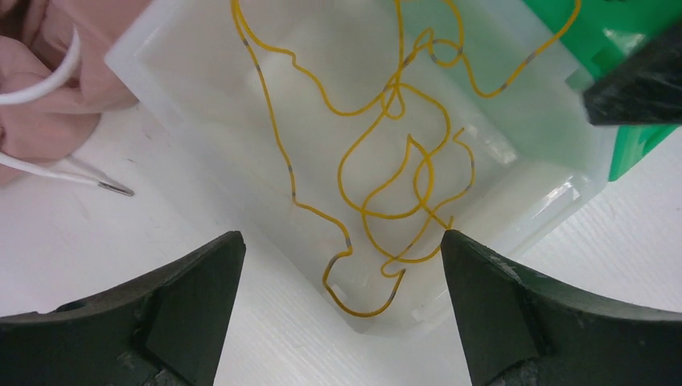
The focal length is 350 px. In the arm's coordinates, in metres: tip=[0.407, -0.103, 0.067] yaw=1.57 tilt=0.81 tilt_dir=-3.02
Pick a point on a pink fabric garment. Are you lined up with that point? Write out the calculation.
Pink fabric garment: pixel (48, 125)
Spot straight below the gripper: (354, 219)
Error right in the picture ≈ -0.159 m
Error up in the picture ≈ 0.054 m
Picture right, in the arm's axes = (cos(yaw), sin(yaw)) = (cos(1.57), sin(1.57)) = (0.001, 1.000)
Picture up, in the arm's axes = (-sin(yaw), cos(yaw)) = (-1.000, 0.001)
Move = error right · picture right + error up · picture up = -0.159 · (0.001, 1.000) + 0.054 · (-1.000, 0.001) = (-0.054, -0.159) m
New position = tip + move = (0.407, -0.103) + (-0.054, -0.159) = (0.353, -0.262) m
Length of the move = √((-0.054)² + (-0.159)²) = 0.168 m
Lined up (within 0.02 m)? 0.168 ≥ 0.02, so no
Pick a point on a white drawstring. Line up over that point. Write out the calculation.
White drawstring: pixel (41, 88)
Spot straight below the gripper: (354, 219)
Error right in the picture ≈ -0.143 m
Error up in the picture ≈ 0.068 m
Picture right, in the arm's axes = (cos(yaw), sin(yaw)) = (cos(1.57), sin(1.57)) = (0.001, 1.000)
Picture up, in the arm's axes = (-sin(yaw), cos(yaw)) = (-1.000, 0.001)
Move = error right · picture right + error up · picture up = -0.143 · (0.001, 1.000) + 0.068 · (-1.000, 0.001) = (-0.068, -0.143) m
New position = tip + move = (0.407, -0.103) + (-0.068, -0.143) = (0.339, -0.246) m
Length of the move = √((-0.068)² + (-0.143)²) = 0.158 m
Already lined up (within 0.02 m)? 0.158 ≥ 0.02, so no
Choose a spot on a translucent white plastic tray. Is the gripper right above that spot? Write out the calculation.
Translucent white plastic tray: pixel (178, 58)
Spot straight below the gripper: (354, 219)
Error right in the picture ≈ -0.062 m
Error up in the picture ≈ 0.074 m
Picture right, in the arm's axes = (cos(yaw), sin(yaw)) = (cos(1.57), sin(1.57)) = (0.001, 1.000)
Picture up, in the arm's axes = (-sin(yaw), cos(yaw)) = (-1.000, 0.001)
Move = error right · picture right + error up · picture up = -0.062 · (0.001, 1.000) + 0.074 · (-1.000, 0.001) = (-0.074, -0.062) m
New position = tip + move = (0.407, -0.103) + (-0.074, -0.062) = (0.333, -0.165) m
Length of the move = √((-0.074)² + (-0.062)²) = 0.097 m
Lined up (within 0.02 m)? 0.097 ≥ 0.02, so no
